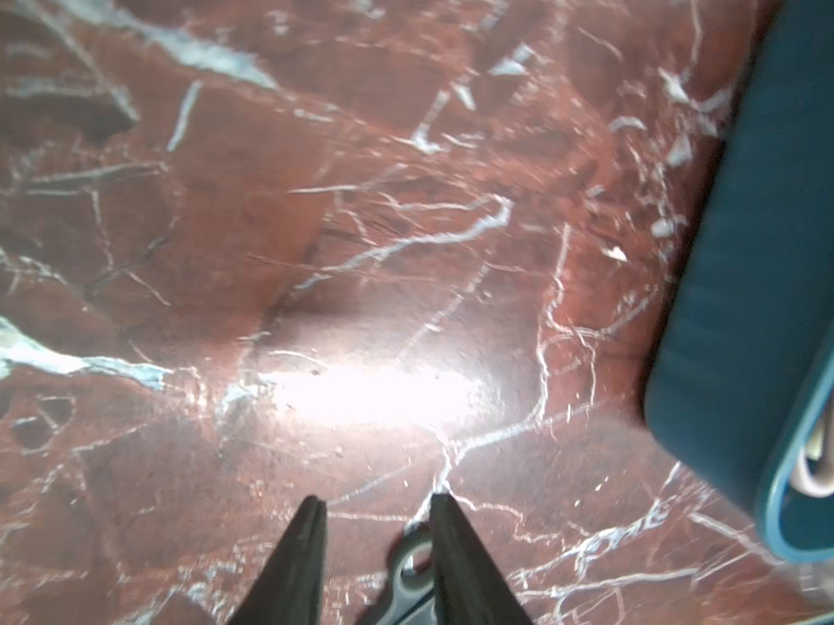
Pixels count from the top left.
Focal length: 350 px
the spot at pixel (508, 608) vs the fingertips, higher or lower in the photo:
Lower
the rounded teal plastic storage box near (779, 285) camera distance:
13 cm
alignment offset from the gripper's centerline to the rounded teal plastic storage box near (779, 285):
Right: 15 cm and up: 4 cm
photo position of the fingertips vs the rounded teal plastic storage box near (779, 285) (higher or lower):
Lower
